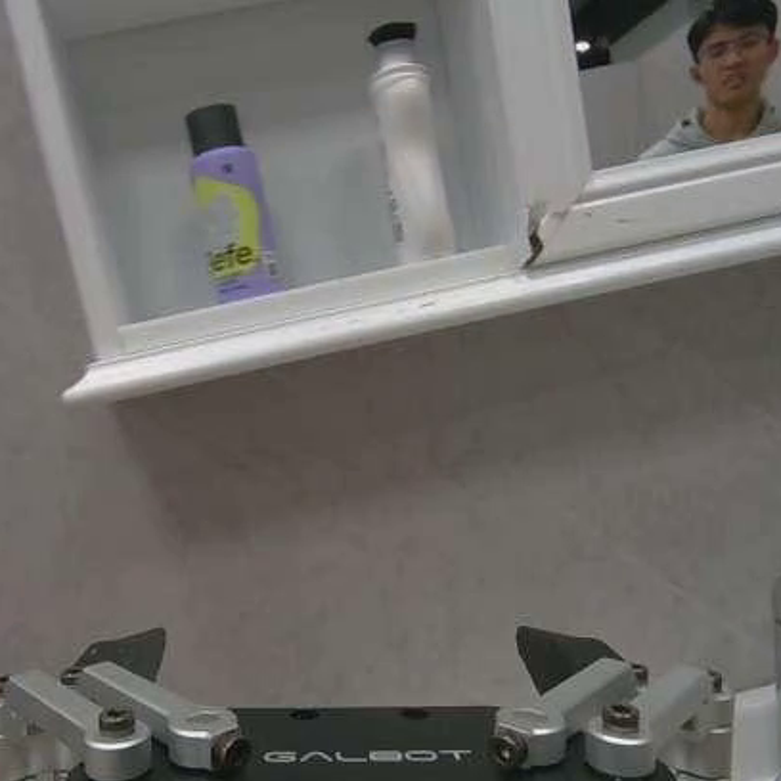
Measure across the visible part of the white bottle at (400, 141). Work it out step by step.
Actual size: about 3.4 cm
Opposite edges: (382, 145), (435, 136)
Size in the image = sqrt((435 - 382)^2 + (145 - 136)^2) = 54 px
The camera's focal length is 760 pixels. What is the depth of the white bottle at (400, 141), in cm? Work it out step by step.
Depth = focal length * actual size / size in the image = 760 * 3.4 / 54 = 47.9 cm
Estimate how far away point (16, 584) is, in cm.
58.4
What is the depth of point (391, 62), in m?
0.473
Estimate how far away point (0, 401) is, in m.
0.563
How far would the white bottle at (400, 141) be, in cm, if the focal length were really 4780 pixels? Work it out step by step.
Depth = focal length * actual size / size in the image = 4780 * 3.4 / 54 = 301.0 cm
